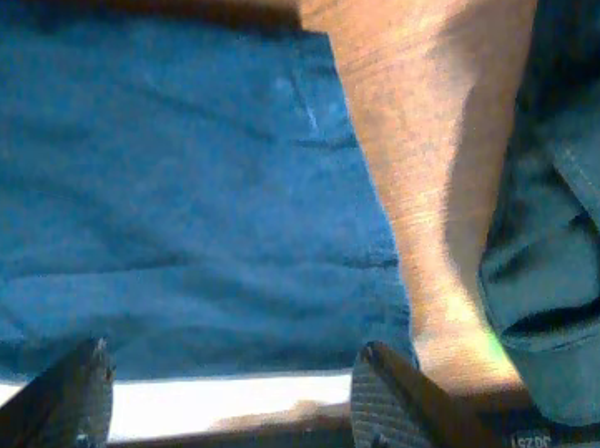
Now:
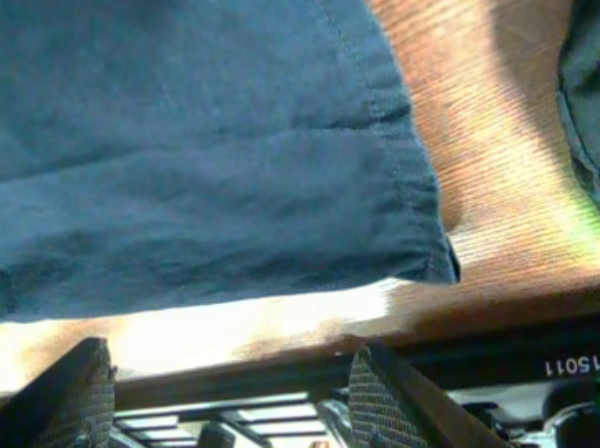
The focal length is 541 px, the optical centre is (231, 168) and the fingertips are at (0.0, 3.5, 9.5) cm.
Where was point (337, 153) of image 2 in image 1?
[345, 281]
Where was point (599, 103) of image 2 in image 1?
[500, 288]
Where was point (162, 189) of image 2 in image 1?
[210, 292]
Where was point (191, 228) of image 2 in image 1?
[226, 321]
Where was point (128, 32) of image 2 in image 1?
[217, 192]
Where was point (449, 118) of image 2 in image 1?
[413, 276]
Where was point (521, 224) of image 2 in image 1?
[454, 346]
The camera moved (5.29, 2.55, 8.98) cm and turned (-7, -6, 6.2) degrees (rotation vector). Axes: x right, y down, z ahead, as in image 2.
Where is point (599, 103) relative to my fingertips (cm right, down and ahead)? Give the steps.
In image 1: (500, 288)
Lens distortion: small
Without the rotation = (500, 288) rotated by (7, 6, -6.2) degrees = (578, 191)
Parallax in y = 191 - 103 = 88 px
Pixels from centre = 191 - 168 = 23 px
Depth = (focal length · move down - pixels from centre · move ahead) / parallax = (541 · 2.55 - 23 · 8.98) / 88 = (1379.55 - 206.54) / 88 = 1173.01 / 88 = 13.3 cm
Right of the camera ≈ 9.2 cm
Down from the camera ≈ -1.6 cm
From the fingertips = (right, down, depth) - fingertips = (9.2, -1.6, 13.3) - (0.0, 3.5, 9.5) = (9.2, -5.1, 3.8) cm
If I closed now, would that point be between the fingertips? no
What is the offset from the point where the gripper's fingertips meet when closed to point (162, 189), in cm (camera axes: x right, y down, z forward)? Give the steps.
In image 1: (210, 292)
Lens distortion: small
Without the rotation = (210, 292) rotated by (7, 6, -6.2) degrees = (276, 223)
Parallax in x = 276 - 162 = 114 px
Pixels from centre = 276 - 231 = 45 px
Depth = (focal length · move right - pixels from centre · move ahead) / parallax = (541 · 5.29 - 45 · 8.98) / 114 = (2861.89 - 404.1) / 114 = 2457.79 / 114 = 21.6 cm
Right of the camera = (x - centre x) · depth / focal length = (162 - 231) · 21.6 / 541 = -2.8 cm
Down from the camera = (y - centre y) · depth / focal length = (189 - 168) · 21.6 / 541 = 0.8 cm
From the fingertips = (right, down, depth) - fingertips = (-2.8, 0.8, 21.6) - (0.0, 3.5, 9.5) = (-2.8, -2.7, 12.1) cm
If I closed now, would that point be between the fingertips? no
